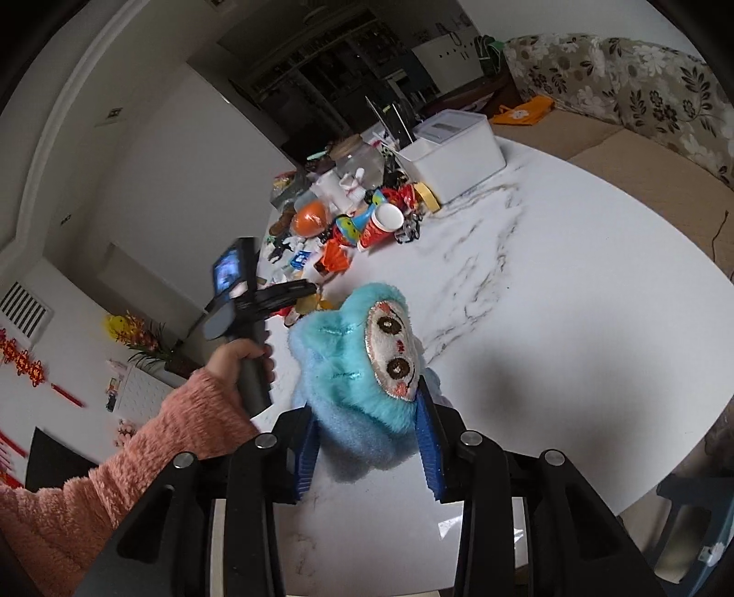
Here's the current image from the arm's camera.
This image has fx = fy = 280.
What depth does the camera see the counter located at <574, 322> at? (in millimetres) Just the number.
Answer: 233
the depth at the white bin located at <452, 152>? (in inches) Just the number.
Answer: 15.5
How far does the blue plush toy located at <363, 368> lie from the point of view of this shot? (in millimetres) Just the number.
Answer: 107
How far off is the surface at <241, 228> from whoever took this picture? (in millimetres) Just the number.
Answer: 3107
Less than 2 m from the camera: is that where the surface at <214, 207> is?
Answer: no
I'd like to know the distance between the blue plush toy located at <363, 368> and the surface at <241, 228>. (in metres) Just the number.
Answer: 3.578
